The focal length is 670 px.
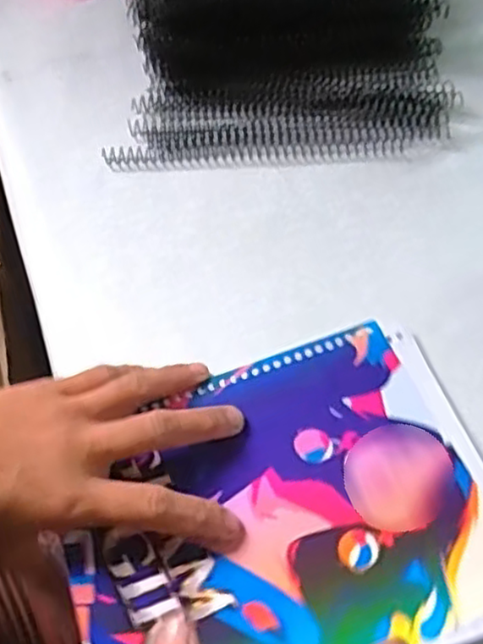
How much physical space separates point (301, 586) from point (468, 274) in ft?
0.691

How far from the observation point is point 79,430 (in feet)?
1.042

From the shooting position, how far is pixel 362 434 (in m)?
0.364

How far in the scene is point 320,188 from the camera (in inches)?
17.80

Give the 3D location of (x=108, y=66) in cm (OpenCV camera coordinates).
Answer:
(-10.4, -20.0, 49.9)

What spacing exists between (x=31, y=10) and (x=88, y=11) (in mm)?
52

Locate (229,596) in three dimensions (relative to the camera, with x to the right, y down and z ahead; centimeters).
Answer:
(-0.7, 12.0, 32.0)

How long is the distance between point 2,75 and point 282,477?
1.195ft

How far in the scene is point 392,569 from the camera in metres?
0.332

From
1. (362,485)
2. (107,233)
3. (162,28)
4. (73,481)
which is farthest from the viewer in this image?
(162,28)

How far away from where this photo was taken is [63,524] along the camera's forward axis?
0.998ft

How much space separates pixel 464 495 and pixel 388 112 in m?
0.263

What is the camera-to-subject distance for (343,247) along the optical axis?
1.405 ft

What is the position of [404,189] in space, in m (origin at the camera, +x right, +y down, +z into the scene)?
(0.108, -0.089, 0.454)

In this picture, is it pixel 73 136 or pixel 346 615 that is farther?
pixel 73 136

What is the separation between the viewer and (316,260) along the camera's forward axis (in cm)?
42.2

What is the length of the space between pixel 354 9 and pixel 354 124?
0.087 m

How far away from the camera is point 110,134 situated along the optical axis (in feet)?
1.505

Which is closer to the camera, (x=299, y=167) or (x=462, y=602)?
(x=462, y=602)

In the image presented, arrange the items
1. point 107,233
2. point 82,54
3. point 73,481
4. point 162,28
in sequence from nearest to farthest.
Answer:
point 73,481 < point 107,233 < point 162,28 < point 82,54

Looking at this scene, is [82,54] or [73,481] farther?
[82,54]

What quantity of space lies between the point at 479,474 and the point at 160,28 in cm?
35.1

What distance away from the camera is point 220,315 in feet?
1.316
